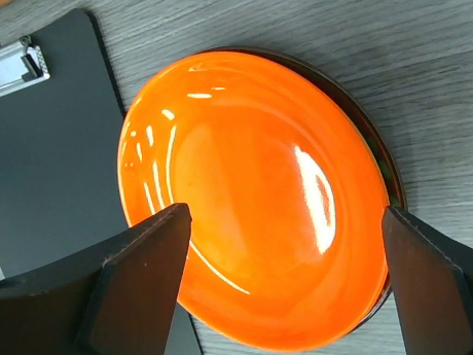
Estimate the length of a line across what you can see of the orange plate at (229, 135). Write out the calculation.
True size ≈ 14.7 cm
Edge pixels: (171, 65), (344, 335)
Apparent size = √((344 − 171)² + (335 − 65)²) = 321 px
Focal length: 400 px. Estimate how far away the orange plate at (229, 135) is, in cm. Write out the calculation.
Depth = focal length × true size / apparent size = 400 × 14.7 / 321 = 18.3 cm
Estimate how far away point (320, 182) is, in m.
0.18
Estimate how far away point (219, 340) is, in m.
0.27
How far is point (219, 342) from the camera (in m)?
0.27
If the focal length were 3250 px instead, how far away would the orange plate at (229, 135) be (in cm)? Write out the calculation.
Depth = focal length × true size / apparent size = 3250 × 14.7 / 321 = 148.8 cm
